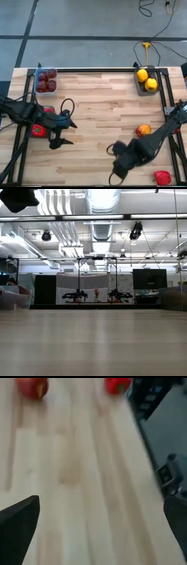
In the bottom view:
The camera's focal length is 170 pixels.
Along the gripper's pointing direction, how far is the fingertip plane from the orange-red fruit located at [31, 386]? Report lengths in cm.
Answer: 34.1
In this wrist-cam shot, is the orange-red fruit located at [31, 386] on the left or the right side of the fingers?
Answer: left
